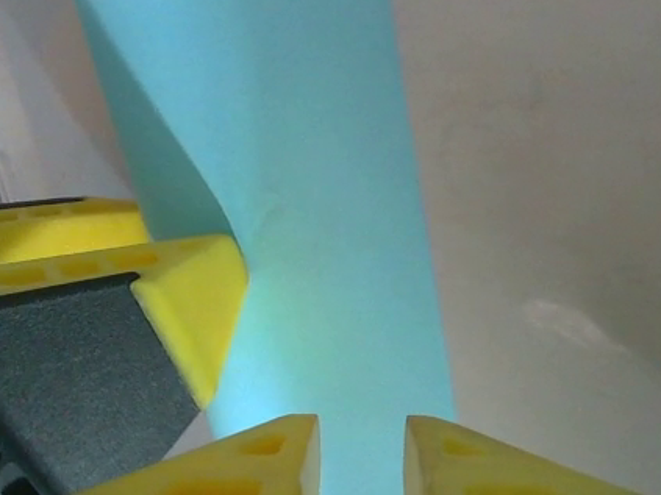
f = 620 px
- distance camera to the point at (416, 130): 11.0 centimetres
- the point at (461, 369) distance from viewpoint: 12.4 centimetres
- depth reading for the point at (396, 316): 13.3 centimetres
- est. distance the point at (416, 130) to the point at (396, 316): 4.3 centimetres
